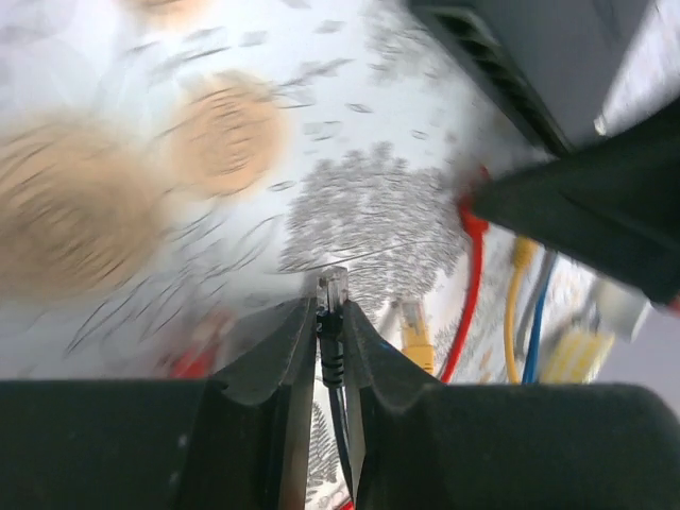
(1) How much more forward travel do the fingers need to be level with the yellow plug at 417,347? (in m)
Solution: 0.011 metres
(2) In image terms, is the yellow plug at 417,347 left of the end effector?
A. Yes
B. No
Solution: B
